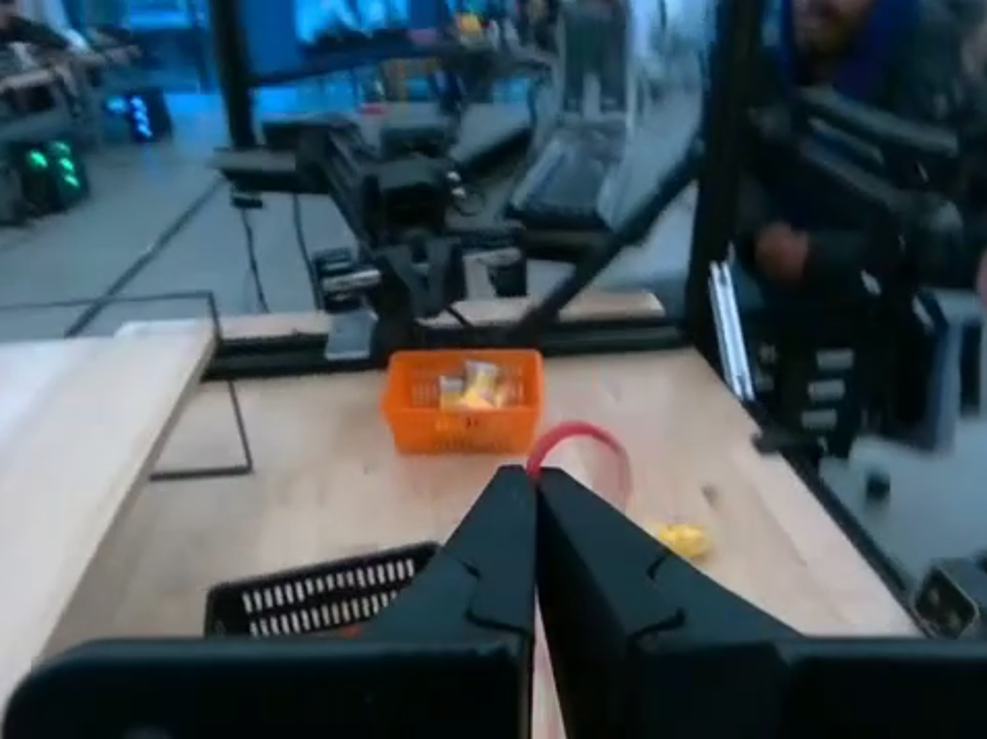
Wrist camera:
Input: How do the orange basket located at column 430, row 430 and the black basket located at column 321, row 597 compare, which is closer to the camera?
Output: black basket
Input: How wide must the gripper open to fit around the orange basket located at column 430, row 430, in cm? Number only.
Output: 15.2
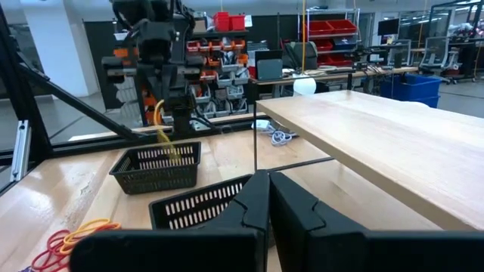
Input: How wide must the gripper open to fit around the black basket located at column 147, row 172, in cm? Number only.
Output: 15.0
